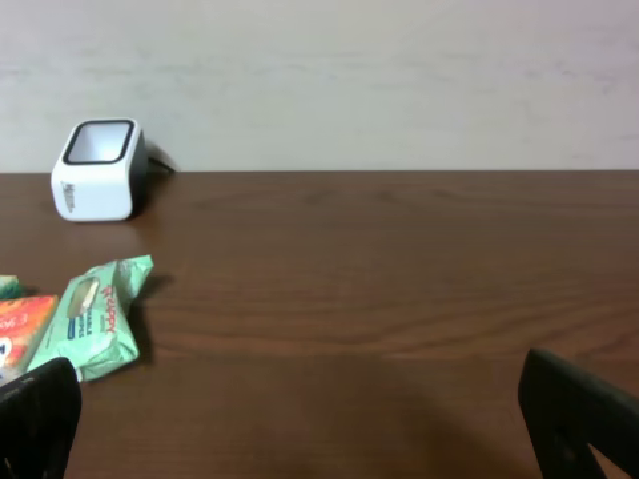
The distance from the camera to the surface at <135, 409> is 270 mm.
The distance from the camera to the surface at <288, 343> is 322 mm.
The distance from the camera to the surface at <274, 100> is 553 mm.
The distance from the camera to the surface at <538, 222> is 478 mm.
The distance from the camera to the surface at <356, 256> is 423 mm.
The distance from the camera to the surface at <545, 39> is 528 mm.
